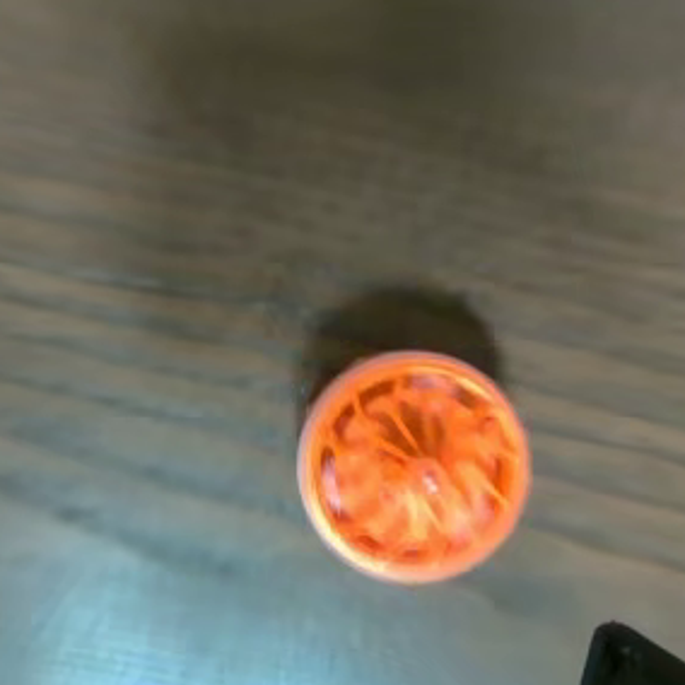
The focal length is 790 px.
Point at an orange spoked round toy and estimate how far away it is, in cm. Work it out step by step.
Position in the image: (416, 457)
Edge pixels: (297, 467), (529, 467)
Size in the image = 529 - 297 = 232 px
Physical size ~ 5.1 cm
Distance from the camera = focal length * physical size / size in the image = 790 * 5.1 / 232 = 17.4 cm
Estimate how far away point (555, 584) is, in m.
0.202
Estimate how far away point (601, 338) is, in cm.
19.6
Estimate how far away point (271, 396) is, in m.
0.196
